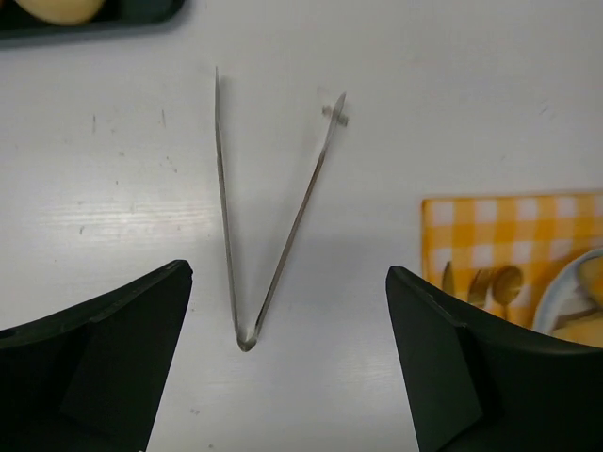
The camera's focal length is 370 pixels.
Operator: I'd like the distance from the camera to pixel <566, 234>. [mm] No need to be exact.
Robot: 426
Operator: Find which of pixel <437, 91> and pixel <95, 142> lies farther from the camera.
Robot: pixel <437, 91>
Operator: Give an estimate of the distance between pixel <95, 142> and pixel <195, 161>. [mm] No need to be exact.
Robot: 94
